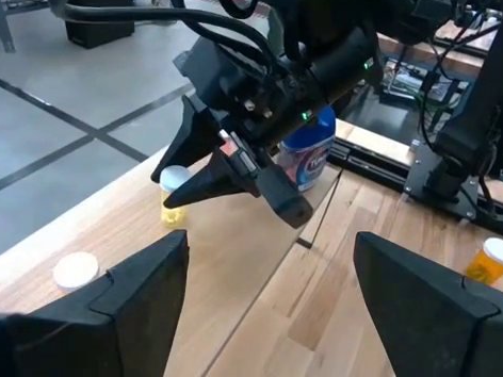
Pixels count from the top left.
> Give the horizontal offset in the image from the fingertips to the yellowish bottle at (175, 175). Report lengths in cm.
7.3cm left
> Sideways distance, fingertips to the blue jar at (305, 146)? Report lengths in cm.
4.7cm right
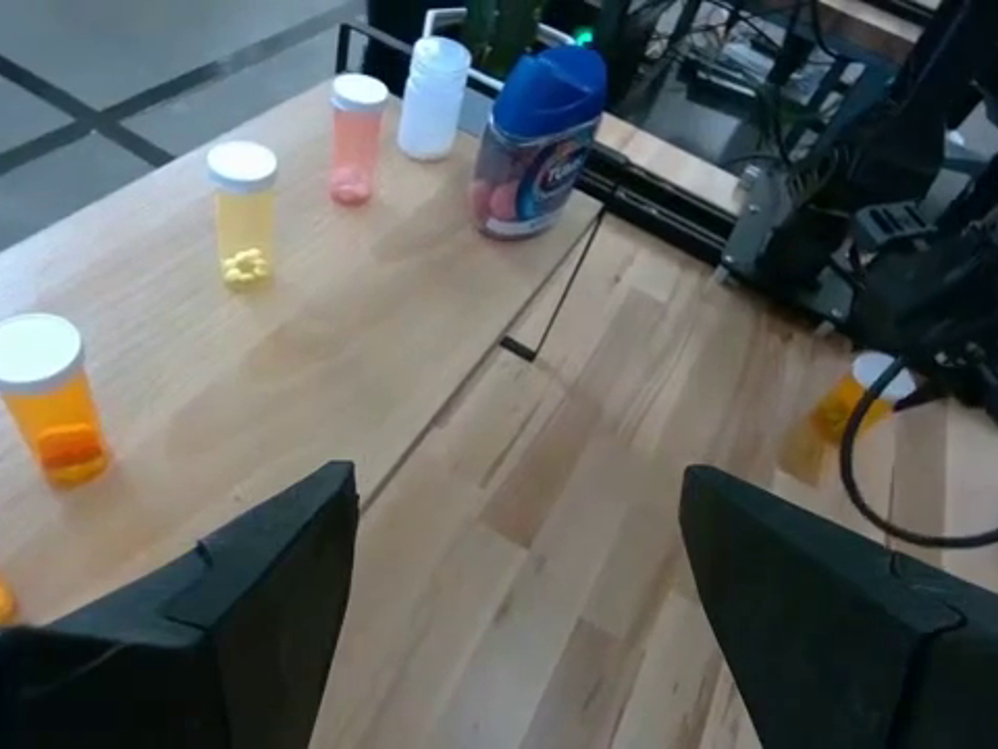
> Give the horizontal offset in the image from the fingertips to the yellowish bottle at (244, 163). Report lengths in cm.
10.2cm left
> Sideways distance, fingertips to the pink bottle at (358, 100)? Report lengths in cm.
6.5cm left
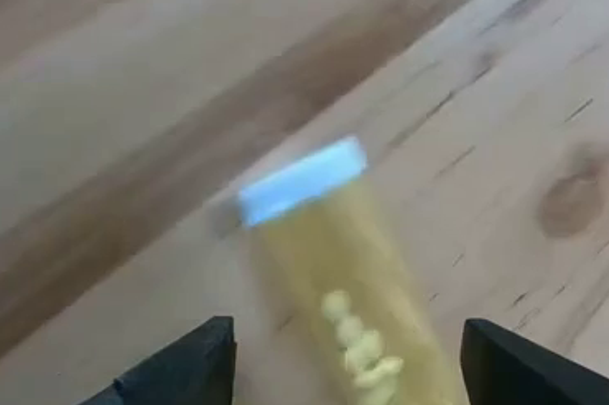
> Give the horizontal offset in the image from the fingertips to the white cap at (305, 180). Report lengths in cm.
1.2cm left
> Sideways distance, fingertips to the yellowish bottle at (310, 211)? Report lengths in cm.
1.0cm left
